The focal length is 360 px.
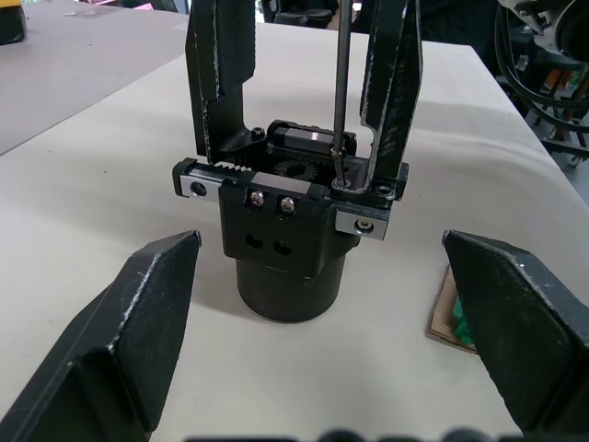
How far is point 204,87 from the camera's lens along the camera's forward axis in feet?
0.360

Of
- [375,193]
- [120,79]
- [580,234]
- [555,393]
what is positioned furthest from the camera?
[120,79]

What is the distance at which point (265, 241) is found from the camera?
11.9 cm

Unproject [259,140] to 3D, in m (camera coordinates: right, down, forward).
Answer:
(-0.013, -0.030, 0.141)

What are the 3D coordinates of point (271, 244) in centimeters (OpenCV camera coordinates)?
(-0.7, 0.8, 11.9)

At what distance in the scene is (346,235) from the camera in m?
0.124

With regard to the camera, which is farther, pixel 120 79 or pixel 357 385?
pixel 120 79

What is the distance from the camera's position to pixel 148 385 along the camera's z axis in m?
0.066

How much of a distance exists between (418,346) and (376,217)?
6.9cm

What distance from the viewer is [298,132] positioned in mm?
145

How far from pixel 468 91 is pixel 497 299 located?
40.6 centimetres

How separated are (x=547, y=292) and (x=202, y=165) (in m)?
0.108

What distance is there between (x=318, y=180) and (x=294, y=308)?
0.054 m

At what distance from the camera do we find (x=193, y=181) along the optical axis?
0.126m

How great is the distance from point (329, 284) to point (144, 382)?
92 millimetres

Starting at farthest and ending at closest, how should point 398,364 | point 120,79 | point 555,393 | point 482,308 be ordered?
point 120,79, point 398,364, point 482,308, point 555,393

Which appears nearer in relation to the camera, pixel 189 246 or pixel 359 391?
pixel 189 246

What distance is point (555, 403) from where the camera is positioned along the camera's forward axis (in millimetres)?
62

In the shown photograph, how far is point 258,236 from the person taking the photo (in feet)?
0.389

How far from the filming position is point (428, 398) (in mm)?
130

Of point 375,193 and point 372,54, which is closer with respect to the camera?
point 372,54

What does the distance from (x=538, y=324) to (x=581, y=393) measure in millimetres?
12

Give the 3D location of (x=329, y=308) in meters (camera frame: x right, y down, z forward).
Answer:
(0.016, 0.040, 0.162)
